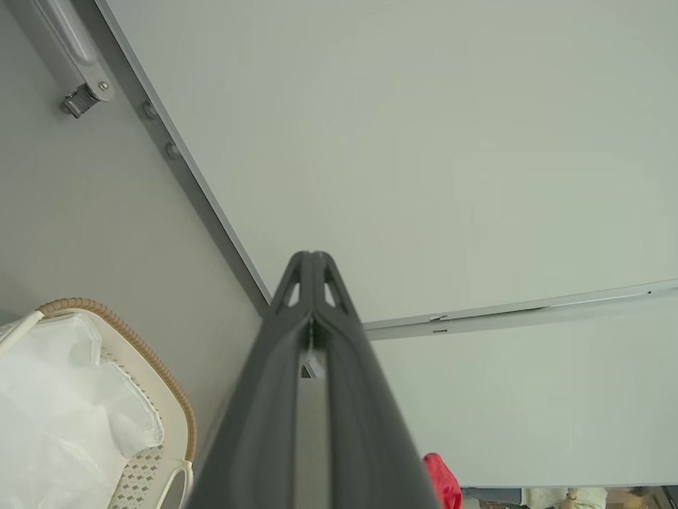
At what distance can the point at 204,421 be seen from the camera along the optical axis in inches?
26.87

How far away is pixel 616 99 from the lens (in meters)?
0.55

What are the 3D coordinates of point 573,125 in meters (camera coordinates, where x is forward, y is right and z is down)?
(0.584, 0.382, -0.211)

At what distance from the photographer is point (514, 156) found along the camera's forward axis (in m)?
0.63

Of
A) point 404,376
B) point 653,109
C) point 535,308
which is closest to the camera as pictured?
point 653,109

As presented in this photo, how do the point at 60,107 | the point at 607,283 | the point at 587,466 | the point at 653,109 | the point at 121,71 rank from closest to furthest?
the point at 60,107 → the point at 653,109 → the point at 121,71 → the point at 607,283 → the point at 587,466

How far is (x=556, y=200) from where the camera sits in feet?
2.19

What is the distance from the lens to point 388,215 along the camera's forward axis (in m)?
0.72

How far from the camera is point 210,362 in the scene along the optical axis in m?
0.73

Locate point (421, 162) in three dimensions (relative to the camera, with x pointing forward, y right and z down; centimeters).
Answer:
(65.1, 15.3, -17.2)

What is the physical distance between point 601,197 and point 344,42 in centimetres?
53.2

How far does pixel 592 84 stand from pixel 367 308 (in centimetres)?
60.6

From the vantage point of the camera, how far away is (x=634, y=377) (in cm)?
92.2

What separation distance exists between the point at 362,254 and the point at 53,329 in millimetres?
582

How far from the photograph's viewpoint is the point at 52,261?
447 mm

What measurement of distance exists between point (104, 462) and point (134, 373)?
0.417 ft

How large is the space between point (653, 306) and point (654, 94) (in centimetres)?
47.6

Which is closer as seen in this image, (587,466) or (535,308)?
(535,308)

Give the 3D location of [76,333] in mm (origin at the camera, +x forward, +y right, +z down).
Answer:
(352, -292, 89)

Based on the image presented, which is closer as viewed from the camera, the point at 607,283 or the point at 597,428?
the point at 607,283

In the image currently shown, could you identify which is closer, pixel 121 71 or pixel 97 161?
pixel 97 161

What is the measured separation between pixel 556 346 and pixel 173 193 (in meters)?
0.98

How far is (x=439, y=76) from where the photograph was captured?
0.56 metres
